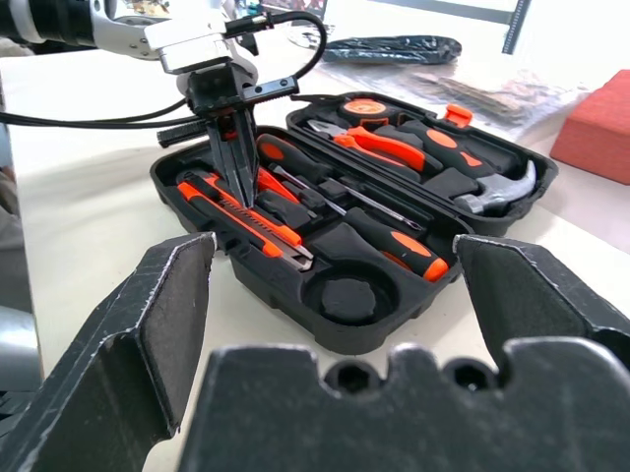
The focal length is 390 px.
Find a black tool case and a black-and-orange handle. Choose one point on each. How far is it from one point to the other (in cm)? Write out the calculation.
Black tool case: pixel (355, 295), depth ≈ 23.2 cm
Black-and-orange handle: pixel (401, 248), depth ≈ 25.8 cm
Offset in the image plane ≈ 4.2 cm
Depth offset = 25.8 − 23.2 = 2.6 cm
Total distance = √(offset in the image plane² + depth offset²) = √(4.2² + 2.6²) = 4.9 cm
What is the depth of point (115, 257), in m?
0.278
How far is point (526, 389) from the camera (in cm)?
4.6
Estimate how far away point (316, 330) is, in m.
0.212
